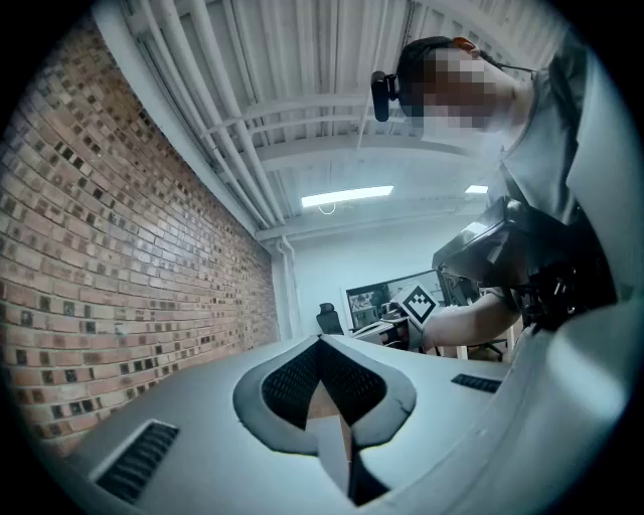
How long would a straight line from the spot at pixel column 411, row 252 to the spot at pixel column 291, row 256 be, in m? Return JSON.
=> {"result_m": 2.61}
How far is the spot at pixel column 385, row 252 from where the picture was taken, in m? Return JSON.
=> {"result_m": 3.14}
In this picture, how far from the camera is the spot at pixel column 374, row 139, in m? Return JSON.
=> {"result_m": 1.57}
